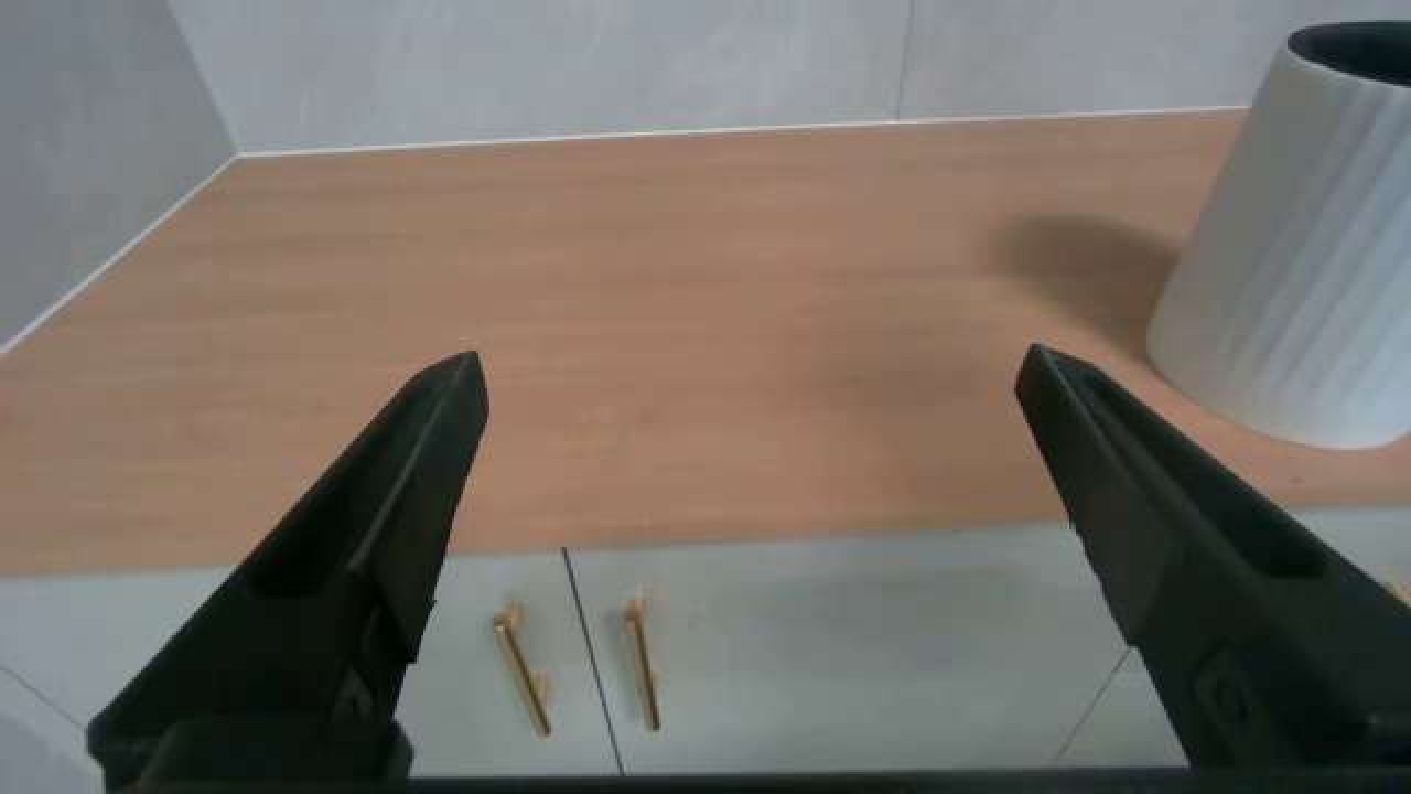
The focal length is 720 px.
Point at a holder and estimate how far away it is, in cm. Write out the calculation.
Position in the image: (1301, 221)
Edges: (1278, 51), (1278, 437)
Span in the image = 437 - 51 = 386 px
True span ≈ 22.1 cm
Depth = focal length * true span / span in the image = 720 * 22.1 / 386 = 41.2 cm
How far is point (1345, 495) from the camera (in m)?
0.418
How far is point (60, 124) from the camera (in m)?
0.618
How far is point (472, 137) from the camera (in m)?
0.852
